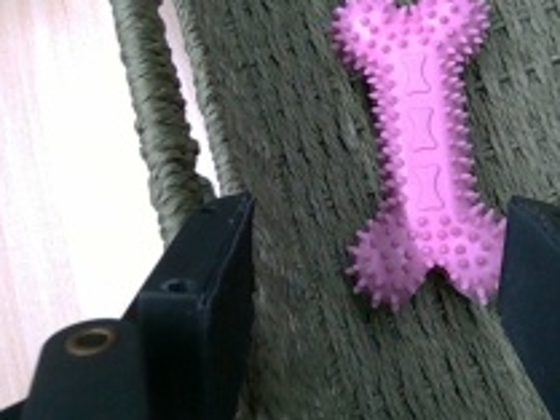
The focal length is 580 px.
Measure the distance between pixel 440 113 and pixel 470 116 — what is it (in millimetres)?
32

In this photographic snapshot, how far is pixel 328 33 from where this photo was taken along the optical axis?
9.55 inches

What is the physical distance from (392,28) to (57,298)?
181 mm

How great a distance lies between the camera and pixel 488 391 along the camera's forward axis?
201mm

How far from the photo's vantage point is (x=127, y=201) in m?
0.26

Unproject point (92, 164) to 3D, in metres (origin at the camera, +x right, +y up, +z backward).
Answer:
(-0.084, 0.021, -0.269)

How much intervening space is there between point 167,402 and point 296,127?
6.95 inches

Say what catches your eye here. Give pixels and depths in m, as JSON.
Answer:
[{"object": "pink bone toy", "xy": [419, 143], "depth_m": 0.194}]

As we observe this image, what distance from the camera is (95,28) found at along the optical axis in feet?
0.93

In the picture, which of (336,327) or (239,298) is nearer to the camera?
(239,298)

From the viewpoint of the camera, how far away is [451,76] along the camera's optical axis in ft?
0.65

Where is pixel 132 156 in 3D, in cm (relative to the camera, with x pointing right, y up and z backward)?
(-6.5, 2.4, -26.4)

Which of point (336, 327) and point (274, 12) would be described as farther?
point (274, 12)

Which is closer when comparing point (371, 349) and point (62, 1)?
point (371, 349)

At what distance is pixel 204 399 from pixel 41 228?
8.69 inches

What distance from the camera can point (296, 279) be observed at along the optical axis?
0.21 metres

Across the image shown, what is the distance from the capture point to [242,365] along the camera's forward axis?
89 mm

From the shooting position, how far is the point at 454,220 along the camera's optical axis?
188 mm
